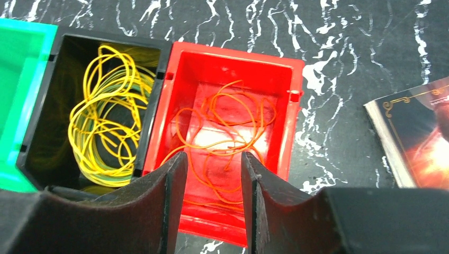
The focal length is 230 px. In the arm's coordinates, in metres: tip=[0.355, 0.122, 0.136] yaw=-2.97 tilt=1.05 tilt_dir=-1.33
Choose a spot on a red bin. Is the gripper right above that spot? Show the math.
Red bin: pixel (288, 106)
Spot straight below the gripper: (229, 162)
Offset right in the picture ≈ 0.058 m
Offset up in the picture ≈ 0.044 m
Picture right, in the arm's axes = (cos(yaw), sin(yaw)) = (cos(-2.97), sin(-2.97)) = (-0.985, -0.171)
Picture up, in the arm's axes = (-sin(yaw), cos(yaw)) = (0.171, -0.985)
Move = offset right × picture right + offset up × picture up = 0.058 × (-0.985, -0.171) + 0.044 × (0.171, -0.985) = (-0.050, -0.053) m
Goal = tip + move = (0.355, 0.122) + (-0.050, -0.053) = (0.305, 0.069) m
Distance to move = √((-0.050)² + (-0.053)²) = 0.073 m
Lined up (within 0.02 m)? 0.073 ≥ 0.02, so no
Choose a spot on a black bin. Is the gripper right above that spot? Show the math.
Black bin: pixel (47, 106)
Spot straight below the gripper: (229, 162)
Offset right in the picture ≈ -0.168 m
Offset up in the picture ≈ 0.052 m
Picture right, in the arm's axes = (cos(yaw), sin(yaw)) = (cos(-2.97), sin(-2.97)) = (-0.985, -0.171)
Picture up, in the arm's axes = (-sin(yaw), cos(yaw)) = (0.171, -0.985)
Move = offset right × picture right + offset up × picture up = -0.168 × (-0.985, -0.171) + 0.052 × (0.171, -0.985) = (0.174, -0.022) m
Goal = tip + move = (0.355, 0.122) + (0.174, -0.022) = (0.529, 0.100) m
Distance to move = √(0.174² + (-0.022)²) = 0.175 m
Lined up (within 0.02 m)? 0.175 ≥ 0.02, so no
